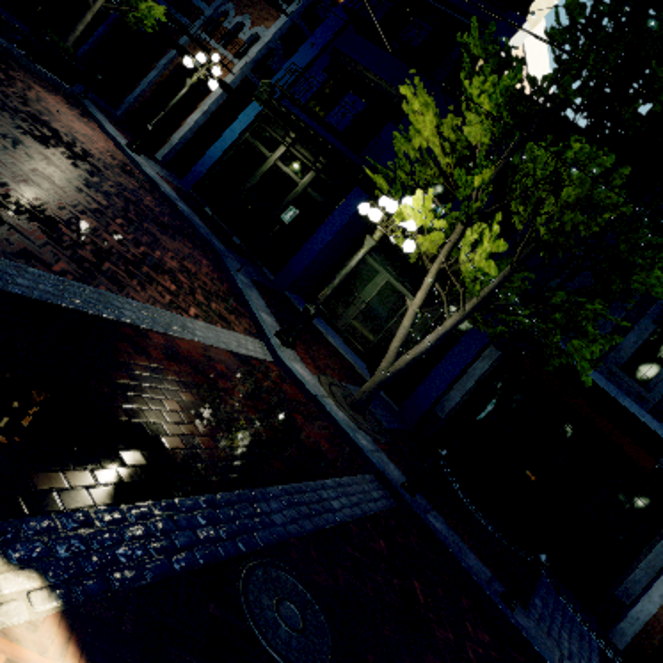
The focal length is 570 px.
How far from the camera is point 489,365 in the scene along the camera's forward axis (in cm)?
1331

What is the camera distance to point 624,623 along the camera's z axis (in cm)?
1128

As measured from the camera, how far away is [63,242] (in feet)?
24.8

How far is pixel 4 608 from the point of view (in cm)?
323

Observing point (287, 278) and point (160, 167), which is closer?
point (287, 278)

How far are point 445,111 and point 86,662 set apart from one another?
1433cm

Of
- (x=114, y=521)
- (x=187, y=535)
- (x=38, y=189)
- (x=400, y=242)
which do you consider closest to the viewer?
(x=114, y=521)

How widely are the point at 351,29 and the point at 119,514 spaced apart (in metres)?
16.5

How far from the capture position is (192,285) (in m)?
10.3

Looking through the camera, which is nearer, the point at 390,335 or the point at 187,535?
the point at 187,535

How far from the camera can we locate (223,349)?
875 centimetres

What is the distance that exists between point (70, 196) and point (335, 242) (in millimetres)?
7632

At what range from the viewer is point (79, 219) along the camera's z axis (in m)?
8.70

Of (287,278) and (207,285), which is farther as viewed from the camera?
(287,278)

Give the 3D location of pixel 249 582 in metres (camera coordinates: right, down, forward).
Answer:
(-0.61, 1.90, 4.85)

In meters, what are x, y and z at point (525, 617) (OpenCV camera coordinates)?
(2.79, 3.98, 8.59)

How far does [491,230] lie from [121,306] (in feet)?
18.4

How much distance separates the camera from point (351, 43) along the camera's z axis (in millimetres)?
16585

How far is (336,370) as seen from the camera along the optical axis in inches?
501

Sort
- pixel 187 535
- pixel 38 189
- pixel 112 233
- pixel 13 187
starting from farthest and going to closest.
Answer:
pixel 112 233, pixel 38 189, pixel 13 187, pixel 187 535

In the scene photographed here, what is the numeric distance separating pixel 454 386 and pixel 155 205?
8228 mm

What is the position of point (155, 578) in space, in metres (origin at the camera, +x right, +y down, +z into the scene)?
(-1.14, 1.58, 4.15)

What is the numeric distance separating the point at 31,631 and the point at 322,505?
3990mm
